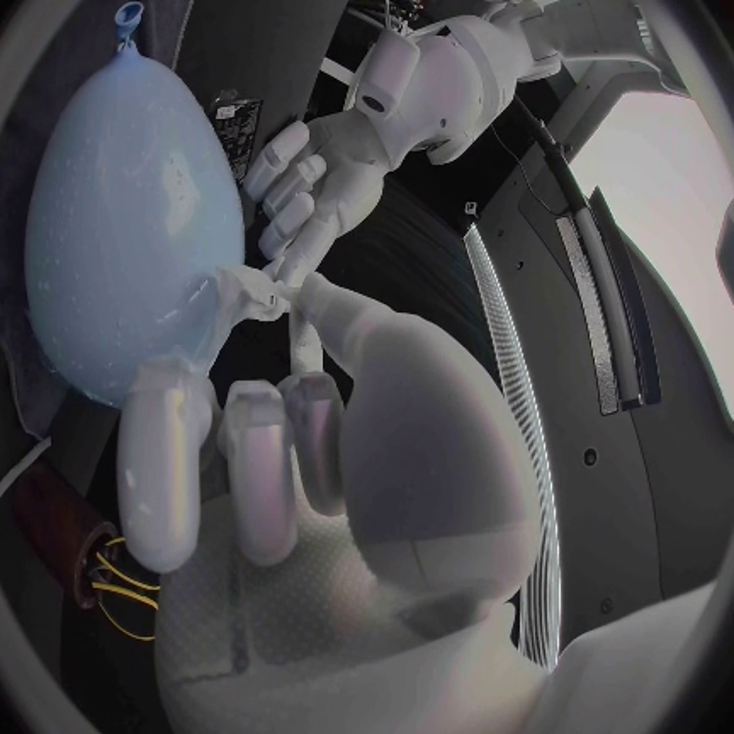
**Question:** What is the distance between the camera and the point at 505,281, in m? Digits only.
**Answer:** 1.91

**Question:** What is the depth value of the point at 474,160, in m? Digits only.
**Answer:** 2.10

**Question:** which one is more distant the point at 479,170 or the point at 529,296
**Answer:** point at 479,170

